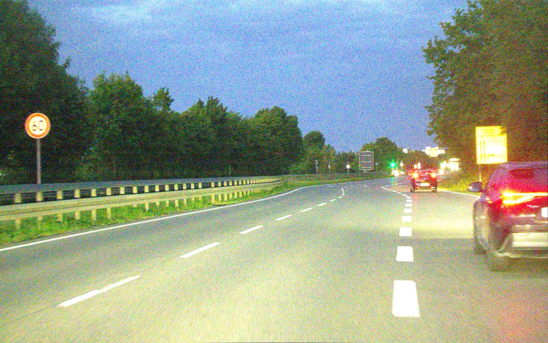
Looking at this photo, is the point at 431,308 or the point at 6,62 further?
the point at 6,62

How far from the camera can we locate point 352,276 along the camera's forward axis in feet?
44.5

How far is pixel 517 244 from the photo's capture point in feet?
42.0

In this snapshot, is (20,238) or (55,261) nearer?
(55,261)

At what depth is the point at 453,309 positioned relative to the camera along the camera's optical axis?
10514 millimetres

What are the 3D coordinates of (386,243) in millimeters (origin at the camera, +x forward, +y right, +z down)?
(19420, 2274, 1491)

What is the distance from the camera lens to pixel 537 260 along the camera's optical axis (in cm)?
1263

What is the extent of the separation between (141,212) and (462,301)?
766 inches

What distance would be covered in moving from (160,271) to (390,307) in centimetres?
467

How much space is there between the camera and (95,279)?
13.3 metres

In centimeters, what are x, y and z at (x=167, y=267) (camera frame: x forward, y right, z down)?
(1476, -157, 149)

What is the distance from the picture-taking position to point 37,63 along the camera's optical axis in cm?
5475

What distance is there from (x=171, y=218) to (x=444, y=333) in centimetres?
2013

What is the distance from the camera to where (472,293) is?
463 inches

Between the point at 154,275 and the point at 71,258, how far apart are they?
125 inches

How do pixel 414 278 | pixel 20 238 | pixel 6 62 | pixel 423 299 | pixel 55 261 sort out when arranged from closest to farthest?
1. pixel 423 299
2. pixel 414 278
3. pixel 55 261
4. pixel 20 238
5. pixel 6 62

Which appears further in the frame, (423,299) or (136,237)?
(136,237)

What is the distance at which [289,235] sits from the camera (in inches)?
857

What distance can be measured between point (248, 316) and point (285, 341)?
1.44 metres

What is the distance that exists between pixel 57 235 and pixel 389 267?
30.7ft

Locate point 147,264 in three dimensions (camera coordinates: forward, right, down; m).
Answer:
(15.16, -1.93, 1.49)

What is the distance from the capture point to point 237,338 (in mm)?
8641

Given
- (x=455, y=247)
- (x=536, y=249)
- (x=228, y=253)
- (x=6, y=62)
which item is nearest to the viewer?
(x=536, y=249)
